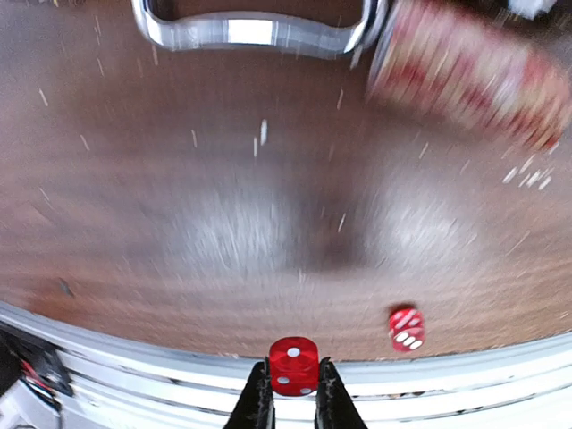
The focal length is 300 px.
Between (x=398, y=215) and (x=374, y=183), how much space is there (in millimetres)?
19

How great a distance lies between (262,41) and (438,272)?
132 millimetres

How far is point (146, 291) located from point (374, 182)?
14.0 cm

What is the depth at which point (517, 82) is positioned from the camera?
71 mm

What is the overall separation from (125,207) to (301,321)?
11.2 centimetres

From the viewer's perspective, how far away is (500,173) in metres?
0.116

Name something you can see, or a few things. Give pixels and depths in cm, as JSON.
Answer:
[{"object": "red die", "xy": [293, 357], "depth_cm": 8.4}]

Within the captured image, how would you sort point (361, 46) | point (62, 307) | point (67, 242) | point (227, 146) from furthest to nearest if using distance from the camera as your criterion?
point (62, 307), point (67, 242), point (227, 146), point (361, 46)

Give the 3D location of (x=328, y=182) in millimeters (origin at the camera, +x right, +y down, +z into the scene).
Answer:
(16, -13, 129)

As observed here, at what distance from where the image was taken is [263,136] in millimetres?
127

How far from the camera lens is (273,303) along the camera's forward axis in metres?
0.151

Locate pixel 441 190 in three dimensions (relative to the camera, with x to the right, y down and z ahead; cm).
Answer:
(6.7, -1.0, 12.3)

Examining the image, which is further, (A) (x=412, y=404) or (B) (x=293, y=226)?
(A) (x=412, y=404)

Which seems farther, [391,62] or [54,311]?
[54,311]

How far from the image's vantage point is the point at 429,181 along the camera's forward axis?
0.123 m

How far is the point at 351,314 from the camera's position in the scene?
0.147m

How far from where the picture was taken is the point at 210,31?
0.107 metres

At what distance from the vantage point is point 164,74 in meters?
0.123
